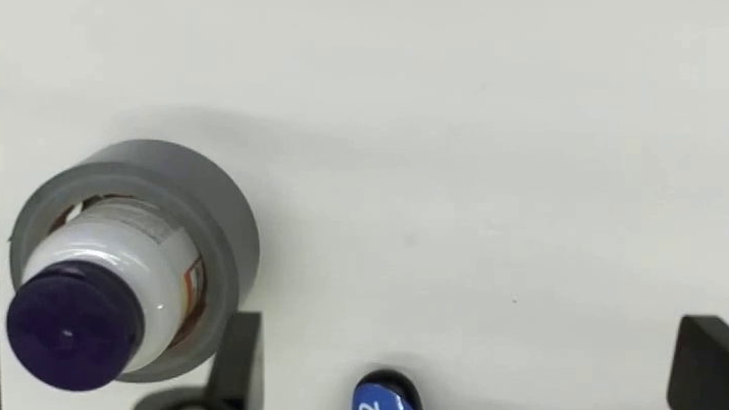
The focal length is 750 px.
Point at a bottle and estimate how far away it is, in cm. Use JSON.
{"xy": [107, 297], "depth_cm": 24.9}
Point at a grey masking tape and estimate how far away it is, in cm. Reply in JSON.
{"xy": [156, 171], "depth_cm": 30.7}
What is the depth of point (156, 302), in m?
0.268
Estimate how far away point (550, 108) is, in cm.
33.0
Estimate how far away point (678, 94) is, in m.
0.323
